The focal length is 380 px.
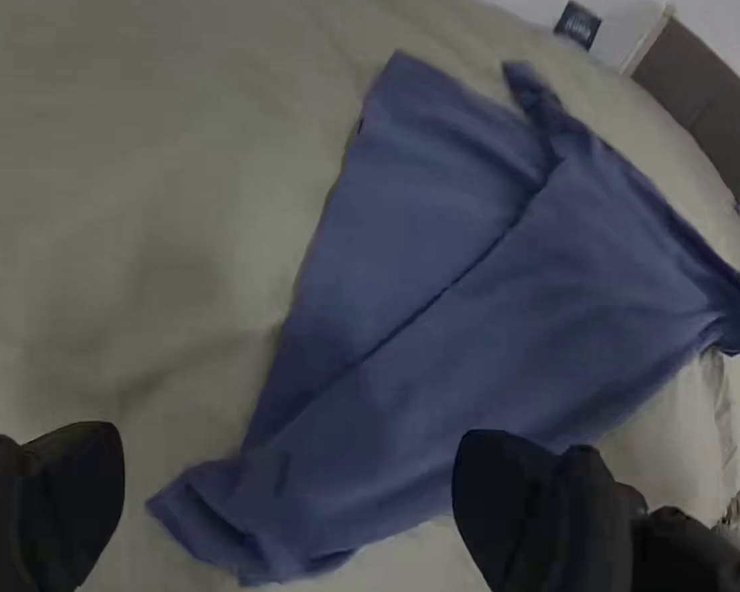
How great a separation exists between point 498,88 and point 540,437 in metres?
0.398

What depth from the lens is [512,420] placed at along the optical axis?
0.661 ft

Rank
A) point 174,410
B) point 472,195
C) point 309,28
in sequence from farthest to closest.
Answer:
point 309,28
point 472,195
point 174,410

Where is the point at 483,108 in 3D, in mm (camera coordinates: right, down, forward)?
(121, -183, 345)

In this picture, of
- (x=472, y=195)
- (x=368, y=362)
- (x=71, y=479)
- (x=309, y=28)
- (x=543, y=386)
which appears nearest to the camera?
(x=71, y=479)

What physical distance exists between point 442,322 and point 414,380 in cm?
4.0

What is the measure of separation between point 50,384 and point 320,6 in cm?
49.3

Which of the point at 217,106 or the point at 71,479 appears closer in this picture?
the point at 71,479

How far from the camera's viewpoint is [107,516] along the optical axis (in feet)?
0.226

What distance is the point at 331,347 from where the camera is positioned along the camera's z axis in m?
0.184

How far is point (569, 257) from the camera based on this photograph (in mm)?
280

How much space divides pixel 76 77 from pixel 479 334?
348 mm

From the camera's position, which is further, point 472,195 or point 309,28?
point 309,28

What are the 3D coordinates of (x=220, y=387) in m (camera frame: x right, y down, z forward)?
(-0.065, 0.042, 0.158)

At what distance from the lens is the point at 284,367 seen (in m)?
0.171

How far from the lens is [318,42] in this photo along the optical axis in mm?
324

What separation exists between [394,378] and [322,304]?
2.07 inches

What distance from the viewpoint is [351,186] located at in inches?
9.19

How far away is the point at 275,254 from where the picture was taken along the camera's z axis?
7.75 inches

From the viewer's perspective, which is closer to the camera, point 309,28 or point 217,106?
point 217,106

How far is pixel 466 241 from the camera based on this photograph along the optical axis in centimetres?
24.7

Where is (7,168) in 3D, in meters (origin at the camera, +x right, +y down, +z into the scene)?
(-0.222, -0.077, 0.151)

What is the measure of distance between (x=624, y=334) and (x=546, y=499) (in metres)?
0.263
